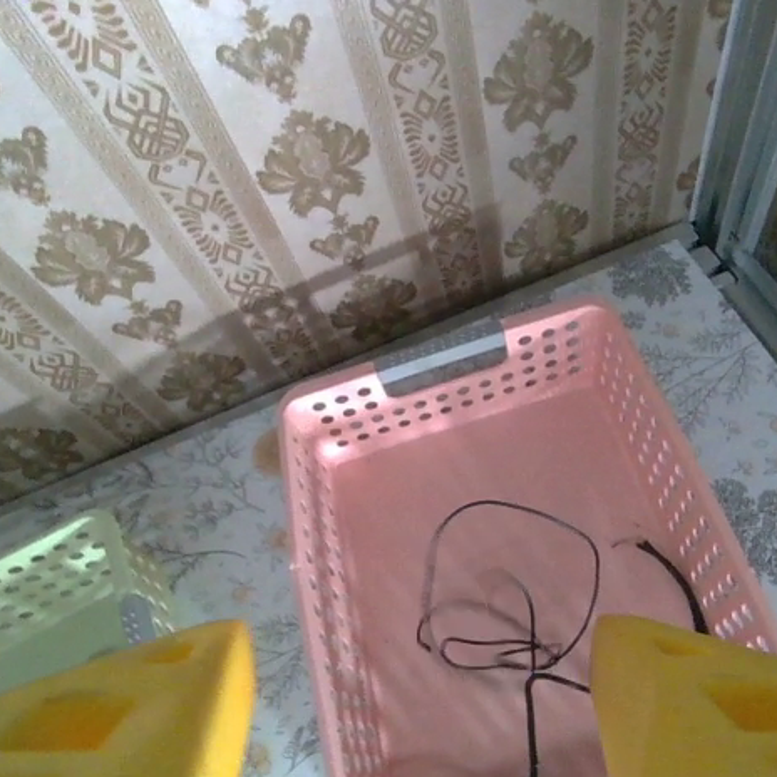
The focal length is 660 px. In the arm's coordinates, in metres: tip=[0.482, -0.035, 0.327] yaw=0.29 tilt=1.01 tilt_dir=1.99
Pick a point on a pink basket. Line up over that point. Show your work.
Pink basket: pixel (329, 555)
Where the gripper would land: (538, 763)
Error right in the image ~ -0.111 m
Error up in the image ~ 0.112 m
Image right, in the arm's axes = (cos(yaw), sin(yaw)) = (cos(0.29), sin(0.29)) = (0.958, 0.286)
Image up, in the arm's axes = (-sin(yaw), cos(yaw)) = (-0.286, 0.958)
Move = error right * image right + error up * image up = -0.111 * (0.958, 0.286) + 0.112 * (-0.286, 0.958) = (-0.138, 0.076) m
Target = tip + move = (0.482, -0.035) + (-0.138, 0.076) = (0.344, 0.041) m
Distance to move = sqrt((-0.138)**2 + 0.076**2) = 0.158 m
Lined up to begin with (within 0.02 m)? 0.158 >= 0.02, so no
